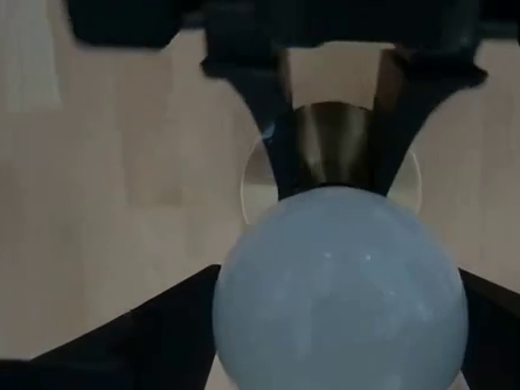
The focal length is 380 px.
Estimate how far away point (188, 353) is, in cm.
8.0
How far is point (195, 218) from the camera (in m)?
0.287
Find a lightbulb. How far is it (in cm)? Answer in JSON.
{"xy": [342, 325], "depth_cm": 7.6}
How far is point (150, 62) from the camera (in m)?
0.269
